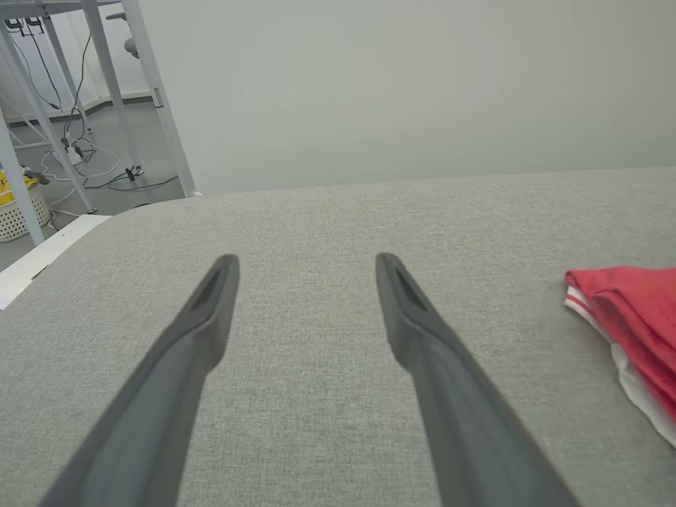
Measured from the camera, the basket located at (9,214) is 42 inches away.
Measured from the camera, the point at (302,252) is 12 inches away.
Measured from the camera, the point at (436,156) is 25 inches away.
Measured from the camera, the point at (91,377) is 9 inches away.
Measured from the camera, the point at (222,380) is 8 inches away.
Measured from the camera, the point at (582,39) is 21 inches away.
